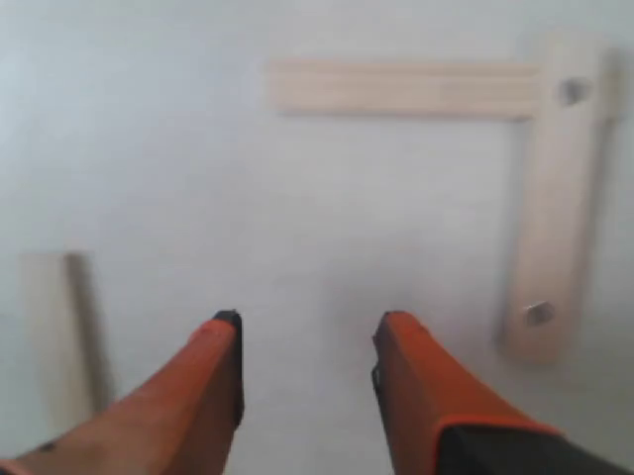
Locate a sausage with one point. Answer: sausage not found
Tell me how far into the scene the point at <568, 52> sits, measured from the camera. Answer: 0.15 m
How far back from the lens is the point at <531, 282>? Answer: 0.16 m
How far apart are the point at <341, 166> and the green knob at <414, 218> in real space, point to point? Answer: can't see any green knob
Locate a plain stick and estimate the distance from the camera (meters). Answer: <400, 86>, 0.15 m
